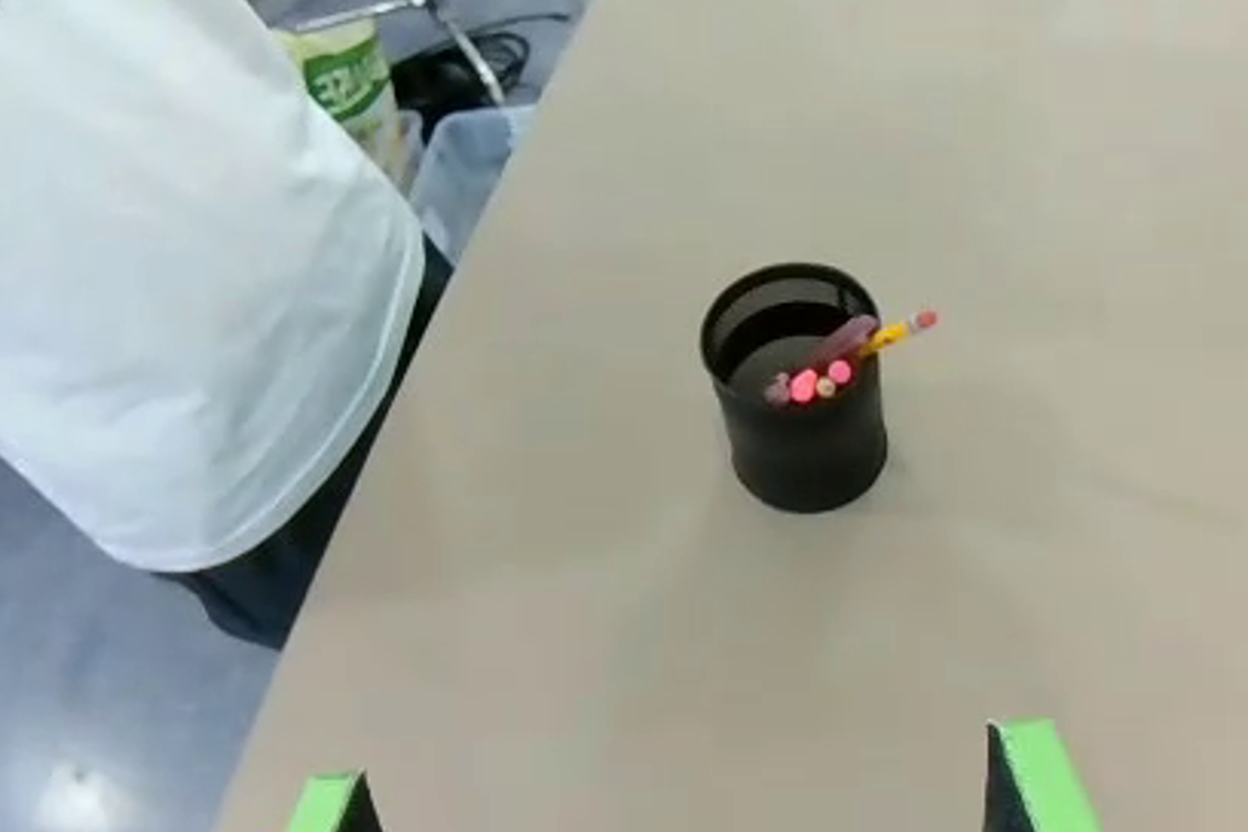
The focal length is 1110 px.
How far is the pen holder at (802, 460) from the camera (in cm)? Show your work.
True span ~ 12.3 cm
Opposite edges: (783, 264), (802, 511)
Apparent span = sqrt((802 - 783)**2 + (511 - 264)**2) = 248 px
Distance from the camera = focal length * true span / apparent span = 1110 * 12.3 / 248 = 55.1 cm
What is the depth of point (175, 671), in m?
1.727
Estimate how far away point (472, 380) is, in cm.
65.2
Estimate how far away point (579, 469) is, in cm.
60.6
